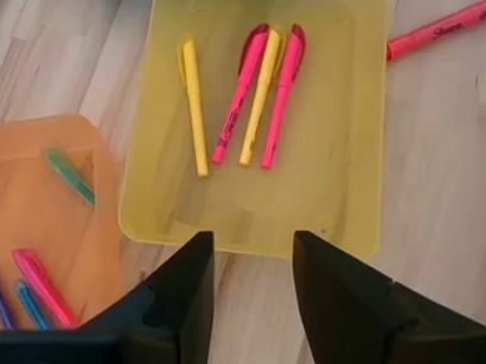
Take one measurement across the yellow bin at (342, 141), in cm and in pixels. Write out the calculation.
Real size: about 22.2 cm
Opposite edges: (139, 97), (383, 107)
Apparent size = sqrt((383 - 139)^2 + (107 - 97)^2) = 244 px
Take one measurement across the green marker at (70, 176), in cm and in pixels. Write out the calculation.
Real size: about 6.4 cm
Opposite edges: (49, 151), (94, 203)
Apparent size = sqrt((94 - 49)^2 + (203 - 151)^2) = 69 px
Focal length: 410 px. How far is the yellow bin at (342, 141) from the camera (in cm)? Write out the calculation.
Depth = focal length * real size / apparent size = 410 * 22.2 / 244 = 37.3 cm
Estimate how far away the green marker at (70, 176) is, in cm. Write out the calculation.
Depth = focal length * real size / apparent size = 410 * 6.4 / 69 = 38.0 cm
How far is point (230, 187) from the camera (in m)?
0.362
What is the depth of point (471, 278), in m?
0.337
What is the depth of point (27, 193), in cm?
37.1
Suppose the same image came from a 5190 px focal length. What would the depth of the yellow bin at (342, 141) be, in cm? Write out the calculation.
Depth = focal length * real size / apparent size = 5190 * 22.2 / 244 = 472.2 cm
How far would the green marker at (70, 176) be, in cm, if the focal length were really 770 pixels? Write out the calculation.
Depth = focal length * real size / apparent size = 770 * 6.4 / 69 = 71.4 cm
